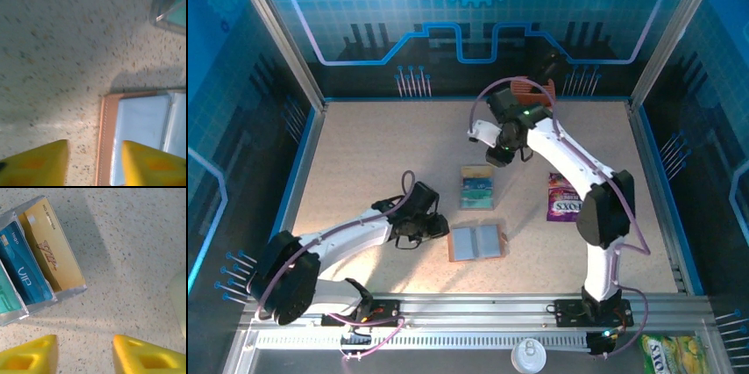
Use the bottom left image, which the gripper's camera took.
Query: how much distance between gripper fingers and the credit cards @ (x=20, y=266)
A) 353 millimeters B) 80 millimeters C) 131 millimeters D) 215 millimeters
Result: C
